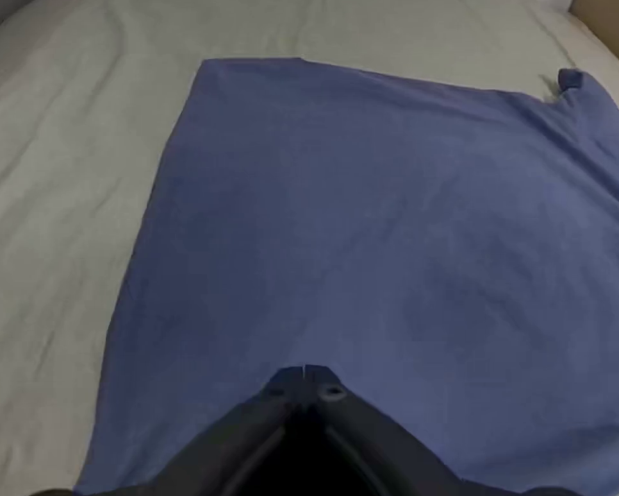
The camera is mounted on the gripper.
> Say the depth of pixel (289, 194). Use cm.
27.1 cm.
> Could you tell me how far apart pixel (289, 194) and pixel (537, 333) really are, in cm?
The distance is about 21.2 cm.
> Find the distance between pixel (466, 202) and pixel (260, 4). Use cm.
Straight line: 42.4 cm.
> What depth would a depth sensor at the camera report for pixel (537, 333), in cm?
Looks like 22.9 cm.
